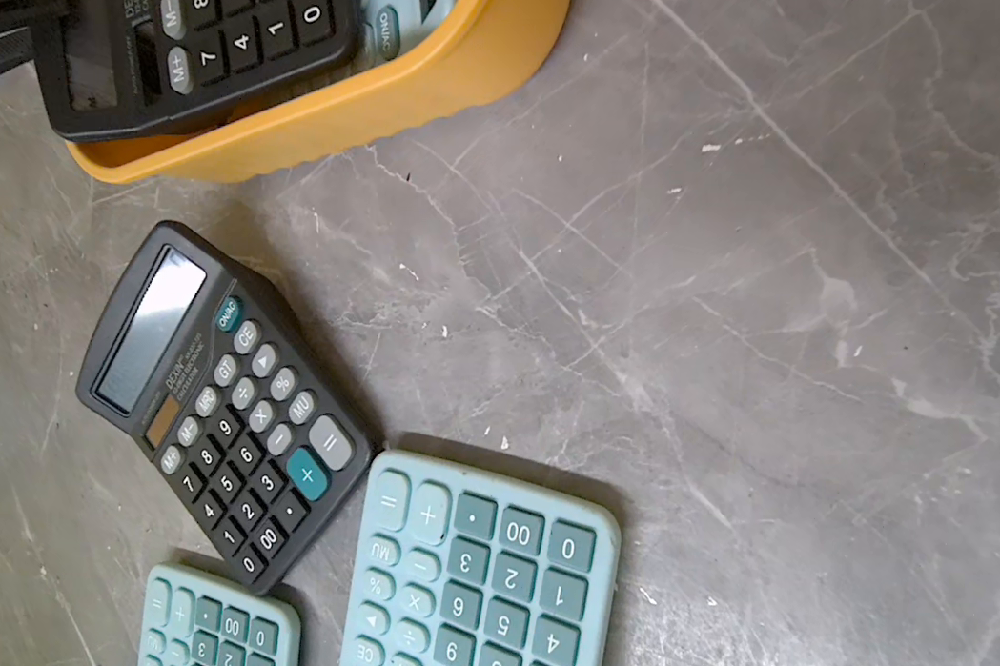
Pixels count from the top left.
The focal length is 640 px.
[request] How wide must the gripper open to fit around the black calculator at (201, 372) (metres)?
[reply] My estimate is 0.153 m.
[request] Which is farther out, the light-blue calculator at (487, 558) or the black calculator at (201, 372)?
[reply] That would be the black calculator.
